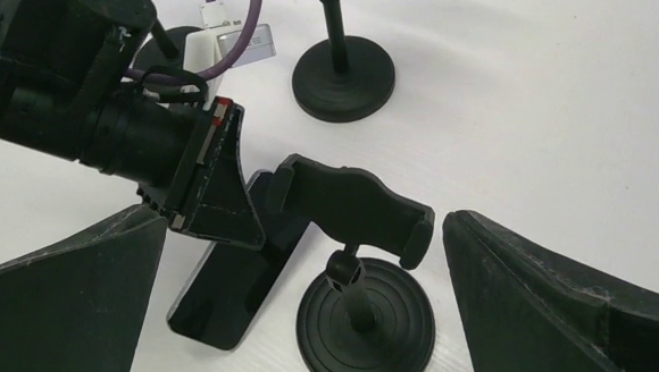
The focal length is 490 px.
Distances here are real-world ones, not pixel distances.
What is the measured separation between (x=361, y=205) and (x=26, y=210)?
17.48 inches

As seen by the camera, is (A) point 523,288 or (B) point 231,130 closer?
(A) point 523,288

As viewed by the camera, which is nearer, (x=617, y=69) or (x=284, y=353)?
(x=284, y=353)

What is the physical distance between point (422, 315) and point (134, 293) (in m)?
0.31

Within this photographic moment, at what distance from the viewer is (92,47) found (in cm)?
25.6

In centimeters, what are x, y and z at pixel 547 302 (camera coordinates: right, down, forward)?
(3.9, 2.1, 9.0)

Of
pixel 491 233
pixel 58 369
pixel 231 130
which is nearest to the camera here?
pixel 58 369

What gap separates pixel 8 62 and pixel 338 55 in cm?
31.7

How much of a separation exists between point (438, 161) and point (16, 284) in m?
0.42

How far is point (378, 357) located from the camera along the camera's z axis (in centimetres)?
38.8

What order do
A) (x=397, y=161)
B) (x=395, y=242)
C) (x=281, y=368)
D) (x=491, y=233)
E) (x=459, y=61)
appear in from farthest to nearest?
(x=459, y=61) → (x=397, y=161) → (x=281, y=368) → (x=395, y=242) → (x=491, y=233)

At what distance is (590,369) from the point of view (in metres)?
0.08

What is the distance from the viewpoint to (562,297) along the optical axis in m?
0.09

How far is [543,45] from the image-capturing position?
52.5 cm

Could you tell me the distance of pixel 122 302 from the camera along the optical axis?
0.388ft

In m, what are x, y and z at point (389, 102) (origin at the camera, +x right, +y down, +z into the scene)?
(0.063, -0.088, 0.516)

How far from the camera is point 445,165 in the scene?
47.2 cm

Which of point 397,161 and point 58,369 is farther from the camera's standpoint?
point 397,161

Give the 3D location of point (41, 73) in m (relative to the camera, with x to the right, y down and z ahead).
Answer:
(-0.158, -0.062, 0.258)

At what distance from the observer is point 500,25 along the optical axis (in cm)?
54.7

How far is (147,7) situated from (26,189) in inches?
14.32

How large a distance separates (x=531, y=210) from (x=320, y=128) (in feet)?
0.71

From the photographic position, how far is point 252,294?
429 mm
